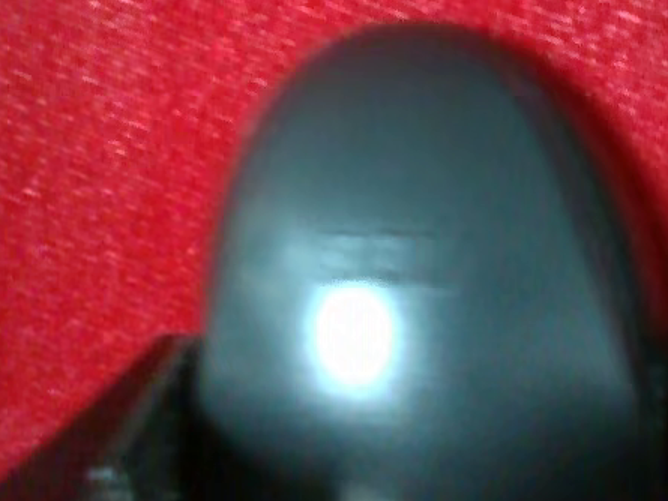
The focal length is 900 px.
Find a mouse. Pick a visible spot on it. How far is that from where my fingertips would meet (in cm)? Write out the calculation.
Where the fingertips would meet: pixel (424, 405), depth ≈ 12.0 cm
Mouse: pixel (427, 348), depth ≈ 9.6 cm
Ahead = object depth − fingertip depth = 9.6 − 12.0 = -2.4 cm
Right of the fingertips ≈ -0.1 cm
Down from the fingertips ≈ -1.2 cm
Straight-line distance = √(ahead² + right² + down²) = √((-2.4)² + (-0.1)² + (-1.2)²) = 2.7 cm
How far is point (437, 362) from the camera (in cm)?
9.6
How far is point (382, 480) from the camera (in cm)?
9.5
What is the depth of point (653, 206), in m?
0.11
